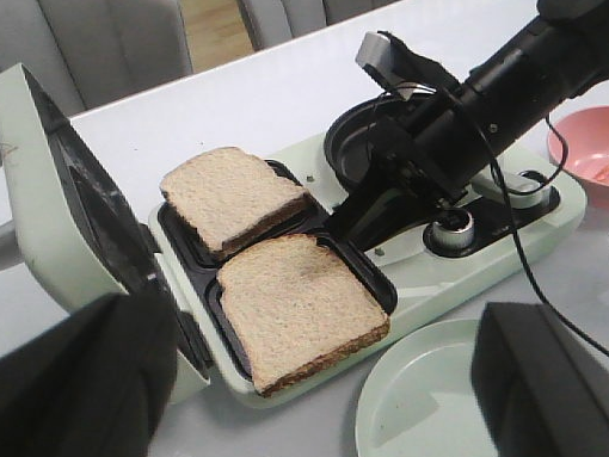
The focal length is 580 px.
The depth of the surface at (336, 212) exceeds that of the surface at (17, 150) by 2.9 inches.
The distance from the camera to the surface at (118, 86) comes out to 51.6 inches.
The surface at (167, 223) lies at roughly 22.6 inches from the camera.
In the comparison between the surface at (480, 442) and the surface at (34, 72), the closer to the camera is the surface at (480, 442).
